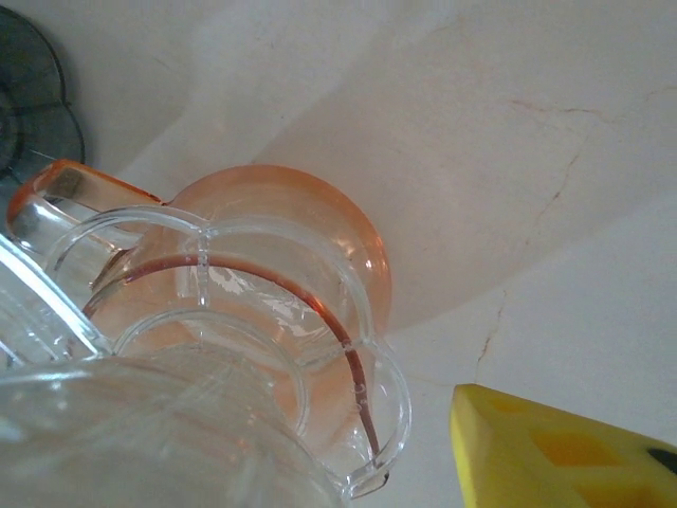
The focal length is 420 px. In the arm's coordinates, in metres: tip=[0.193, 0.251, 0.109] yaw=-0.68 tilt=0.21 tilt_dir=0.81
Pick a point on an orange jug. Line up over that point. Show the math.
Orange jug: pixel (317, 228)
Going straight down, the gripper lands at: (338, 282)
Gap right in the picture ≈ -0.009 m
Gap up in the picture ≈ 0.022 m
Picture right, in the arm's axes = (cos(yaw), sin(yaw)) = (cos(-0.68), sin(-0.68)) = (0.778, -0.629)
Picture up, in the arm's axes = (-sin(yaw), cos(yaw)) = (0.629, 0.778)
Move = gap right · picture right + gap up · picture up = -0.009 · (0.778, -0.629) + 0.022 · (0.629, 0.778) = (0.007, 0.023) m
Target = tip + move = (0.193, 0.251) + (0.007, 0.023) = (0.200, 0.274) m
Distance to move = √(0.007² + 0.023²) = 0.024 m
Lined up before the move (within 0.02 m)? 0.024 ≥ 0.02, so no
